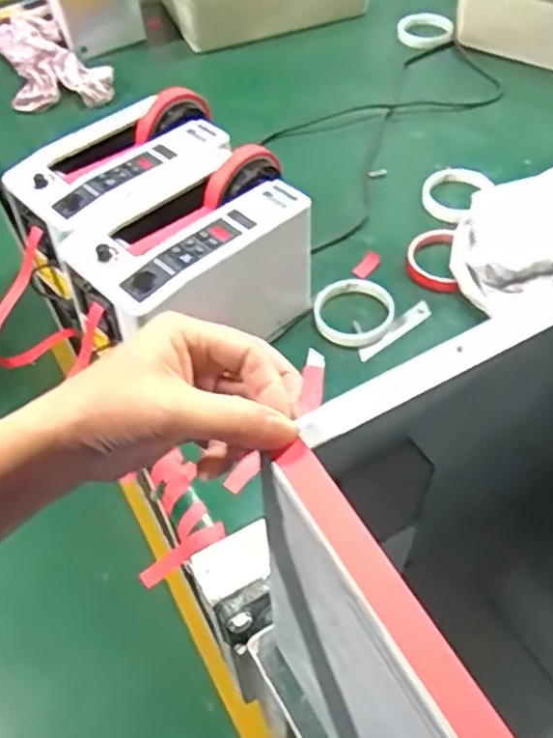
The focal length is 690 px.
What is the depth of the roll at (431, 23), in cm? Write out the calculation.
Endpoints: (395, 31), (453, 31)
Actual span ~ 9.4 cm
Span in the image = 453 - 395 = 58 px
Distance from the camera = focal length * actual span / span in the image = 690 * 9.4 / 58 = 111.8 cm
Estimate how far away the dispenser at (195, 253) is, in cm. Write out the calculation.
Endpoints: (56, 248), (310, 246)
Actual span ~ 25.8 cm
Span in the image = sqrt((310 - 56)**2 + (248 - 246)**2) = 254 px
Distance from the camera = focal length * actual span / span in the image = 690 * 25.8 / 254 = 70.1 cm
